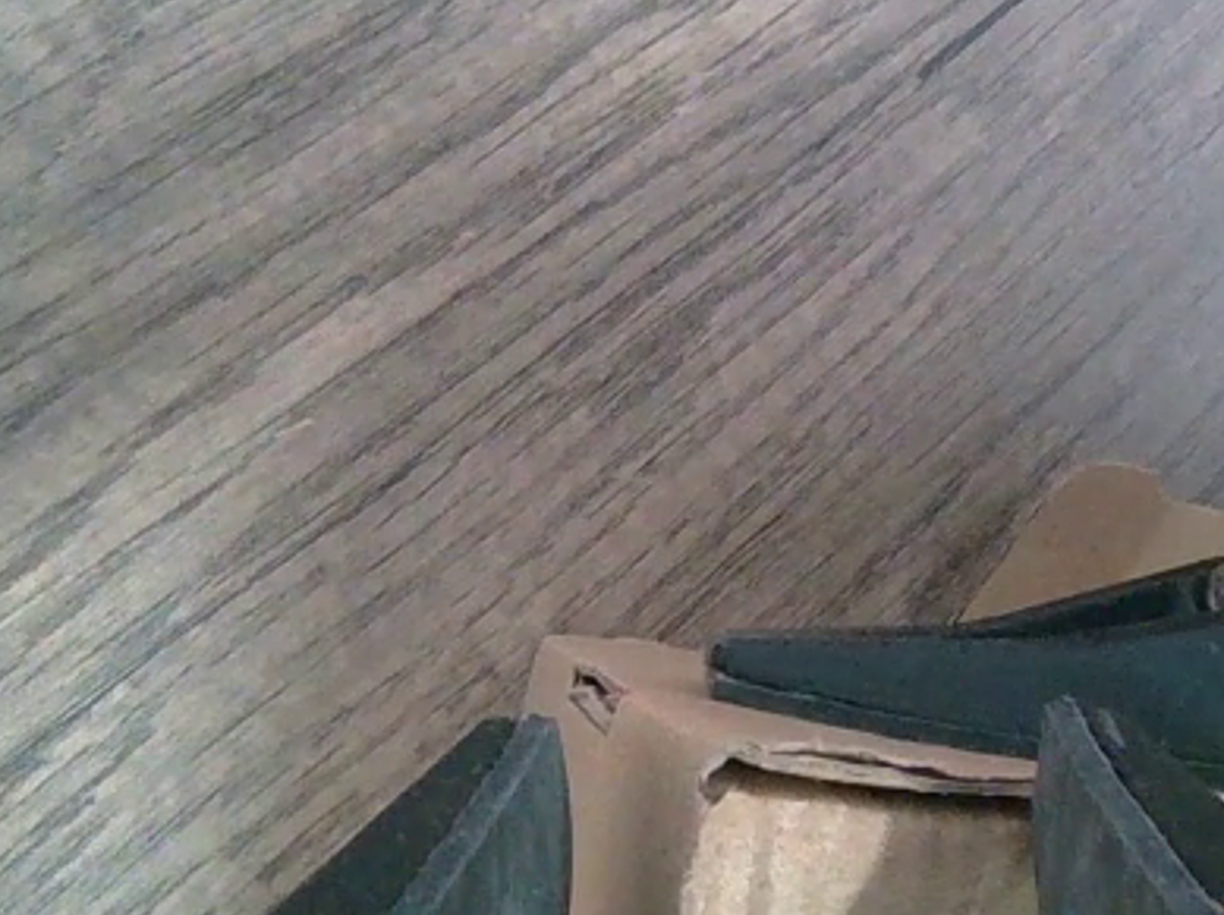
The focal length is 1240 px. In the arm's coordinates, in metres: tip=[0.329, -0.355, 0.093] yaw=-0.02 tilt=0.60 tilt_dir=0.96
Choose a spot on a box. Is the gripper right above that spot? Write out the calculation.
Box: at (800, 894)
Spot straight below the gripper: (780, 768)
Error right in the image ~ 0.002 m
Error up in the image ~ -0.011 m
Image right, in the arm's axes = (cos(yaw), sin(yaw)) = (cos(-0.02), sin(-0.02)) = (1.000, -0.020)
Image up, in the arm's axes = (-sin(yaw), cos(yaw)) = (0.020, 1.000)
Move = error right * image right + error up * image up = 0.002 * (1.000, -0.020) + (-0.011) * (0.020, 1.000) = (0.002, -0.011) m
Target = tip + move = (0.329, -0.355) + (0.002, -0.011) = (0.331, -0.366) m
Length of the move = sqrt(0.002**2 + (-0.011)**2) = 0.011 m
Lined up (within 0.02 m)? 0.011 < 0.02, so yes
